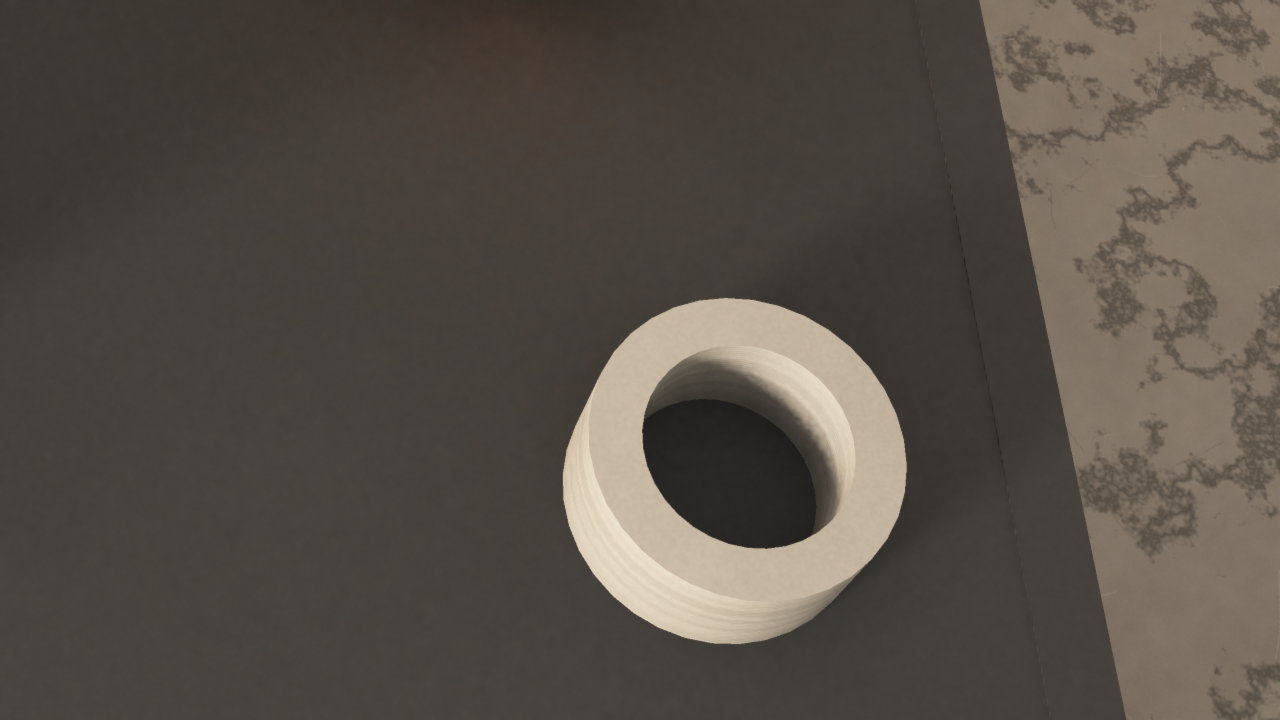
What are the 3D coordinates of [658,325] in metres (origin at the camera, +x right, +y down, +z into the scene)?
(0.003, -0.005, 0.295)

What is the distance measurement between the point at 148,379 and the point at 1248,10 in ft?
2.48

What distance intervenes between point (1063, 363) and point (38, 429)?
0.60 m

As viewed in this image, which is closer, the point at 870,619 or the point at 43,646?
the point at 43,646

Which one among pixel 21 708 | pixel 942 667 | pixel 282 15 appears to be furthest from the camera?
pixel 282 15

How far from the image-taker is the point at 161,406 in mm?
293

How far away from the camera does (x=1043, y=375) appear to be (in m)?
0.33

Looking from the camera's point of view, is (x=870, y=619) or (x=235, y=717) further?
(x=870, y=619)

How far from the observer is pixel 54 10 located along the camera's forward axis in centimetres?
31.8

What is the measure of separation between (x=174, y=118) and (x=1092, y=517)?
55.8cm

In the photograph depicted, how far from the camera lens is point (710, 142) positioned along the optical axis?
335 mm

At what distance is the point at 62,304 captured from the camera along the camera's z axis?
29.6 cm

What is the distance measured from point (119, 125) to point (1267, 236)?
67.5 cm

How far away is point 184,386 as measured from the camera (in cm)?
29.5

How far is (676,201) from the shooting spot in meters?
0.33

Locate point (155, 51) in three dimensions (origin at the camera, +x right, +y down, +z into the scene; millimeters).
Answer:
(-77, -49, 319)

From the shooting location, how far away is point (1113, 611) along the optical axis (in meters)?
0.79

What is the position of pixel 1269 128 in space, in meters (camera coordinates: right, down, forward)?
(0.286, -0.105, 0.912)

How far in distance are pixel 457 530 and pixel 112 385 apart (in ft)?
0.18

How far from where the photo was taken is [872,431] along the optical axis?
11.64 inches

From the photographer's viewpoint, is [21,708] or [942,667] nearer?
[21,708]

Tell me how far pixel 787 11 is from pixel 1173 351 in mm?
536

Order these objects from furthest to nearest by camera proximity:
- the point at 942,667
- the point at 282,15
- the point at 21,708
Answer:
the point at 282,15 > the point at 942,667 > the point at 21,708
